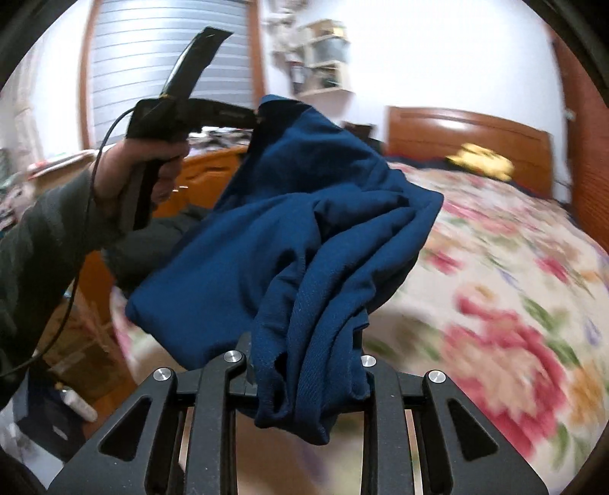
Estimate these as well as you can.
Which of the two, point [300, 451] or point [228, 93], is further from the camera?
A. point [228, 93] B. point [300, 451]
A.
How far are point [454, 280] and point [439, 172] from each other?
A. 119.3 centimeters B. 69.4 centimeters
A.
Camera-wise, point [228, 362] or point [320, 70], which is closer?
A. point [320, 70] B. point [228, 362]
B.
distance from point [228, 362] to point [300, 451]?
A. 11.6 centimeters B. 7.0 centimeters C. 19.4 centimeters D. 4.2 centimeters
C.
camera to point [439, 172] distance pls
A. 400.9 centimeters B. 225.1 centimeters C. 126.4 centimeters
C.
